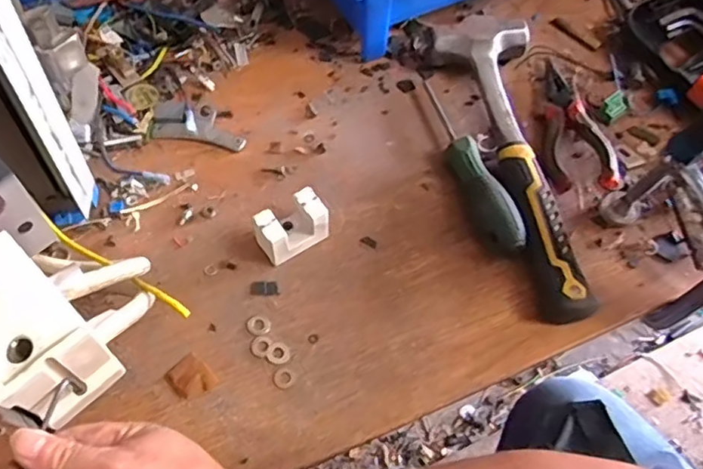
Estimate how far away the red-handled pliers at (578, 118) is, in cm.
51.0
